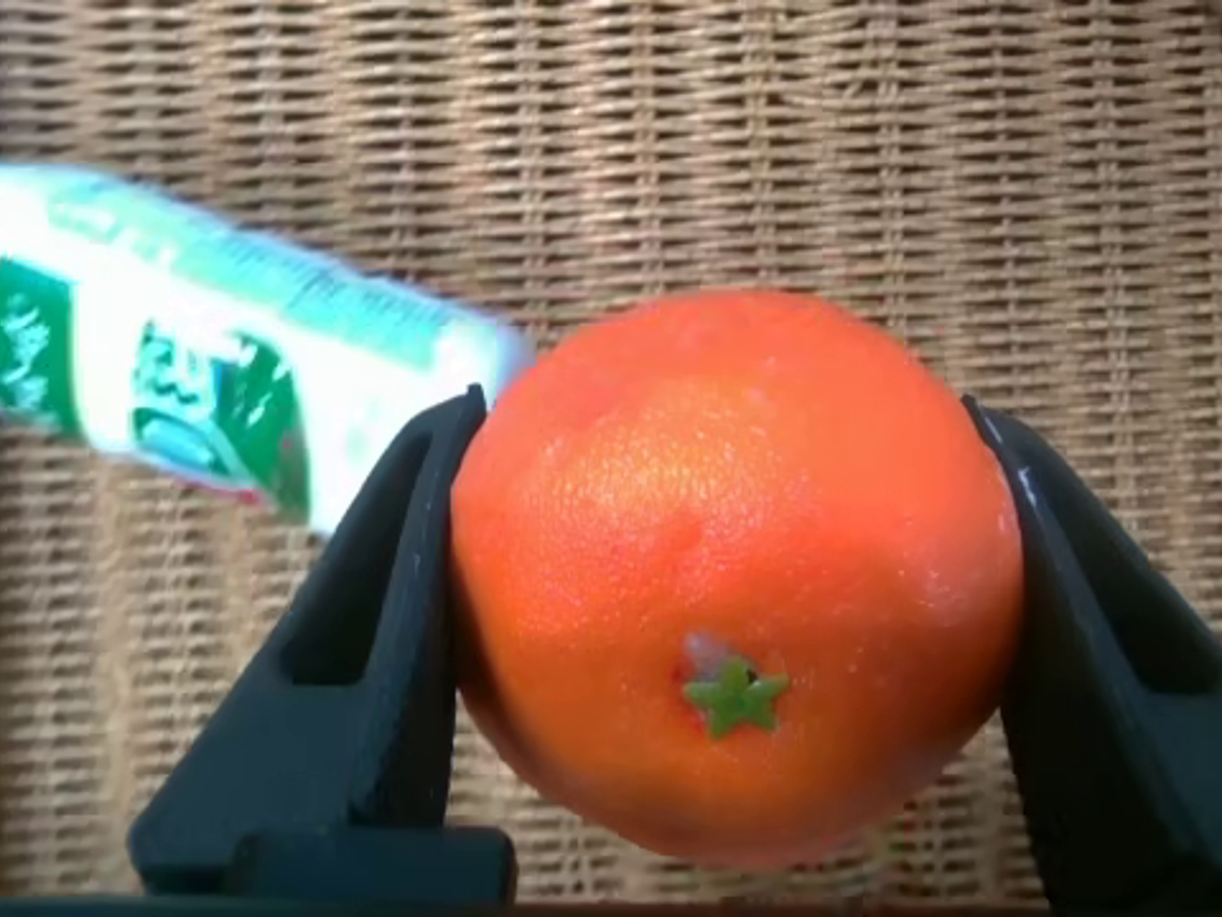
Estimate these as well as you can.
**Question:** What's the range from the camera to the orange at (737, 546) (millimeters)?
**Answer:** 78 mm

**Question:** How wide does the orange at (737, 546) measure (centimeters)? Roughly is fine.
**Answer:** 6 cm

